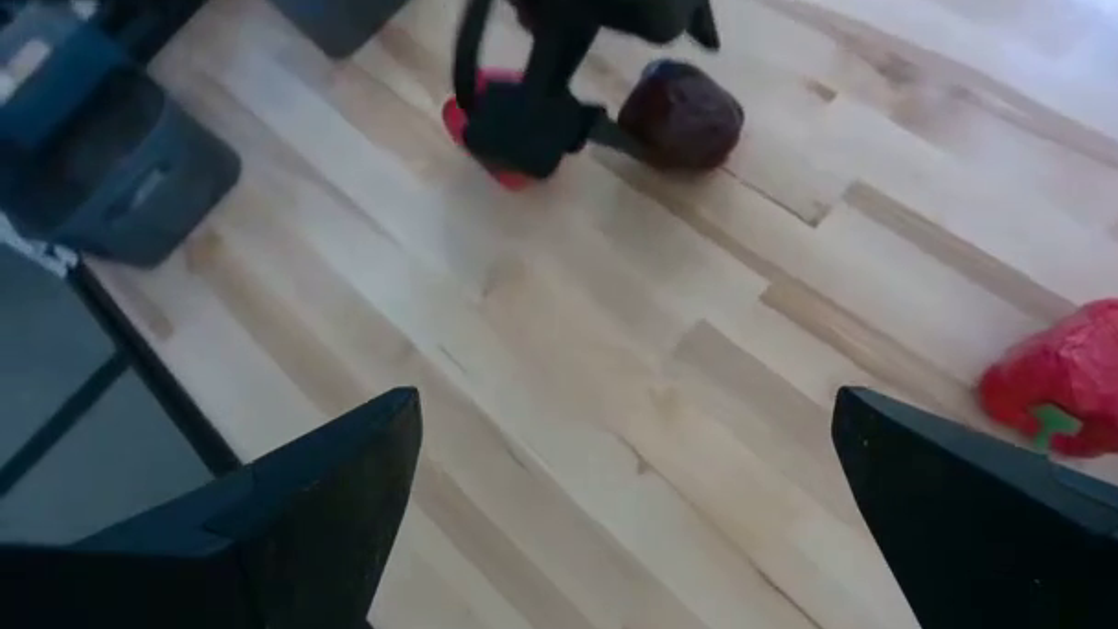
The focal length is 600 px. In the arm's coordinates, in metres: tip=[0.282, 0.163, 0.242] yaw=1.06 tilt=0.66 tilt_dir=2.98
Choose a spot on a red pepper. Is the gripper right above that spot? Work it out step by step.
Red pepper: pixel (1080, 387)
Spot straight below the gripper: (720, 461)
Offset right in the picture: about 0.166 m
Offset up in the picture: about 0.030 m
Picture right, in the arm's axes = (cos(yaw), sin(yaw)) = (cos(1.06), sin(1.06)) = (0.489, 0.872)
Picture up, in the arm's axes = (-sin(yaw), cos(yaw)) = (-0.872, 0.489)
Move = offset right * picture right + offset up * picture up = 0.166 * (0.489, 0.872) + 0.030 * (-0.872, 0.489) = (0.055, 0.159) m
Target = tip + move = (0.282, 0.163) + (0.055, 0.159) = (0.337, 0.322) m
Length of the move = sqrt(0.055^2 + 0.159^2) = 0.168 m
Lined up (within 0.02 m)? 0.168 >= 0.02, so no
